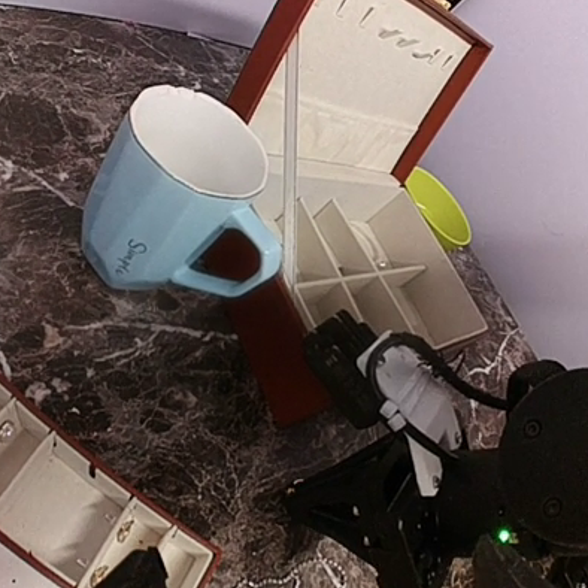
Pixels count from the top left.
alignment offset from the gripper axis to the blue mug at (169, 197) - Left by 6.9 centimeters, up by 3.8 centimeters.
the box at (358, 69) lateral side vs the fingertips - Right.
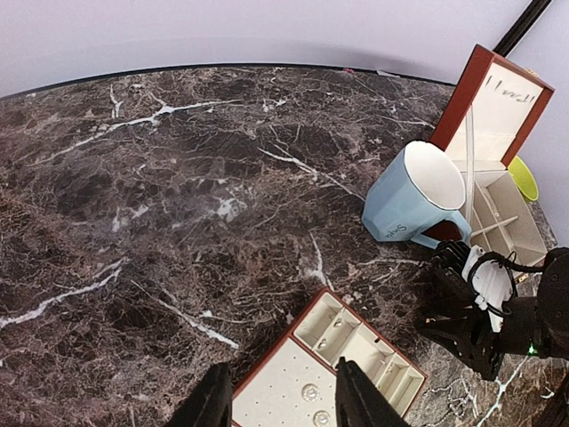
alignment offset from the gripper axis to the box at (507, 97) - Right by 31.0 centimeters, up by 10.6 centimeters.
the blue mug at (418, 193) lateral side vs the fingertips - Right.
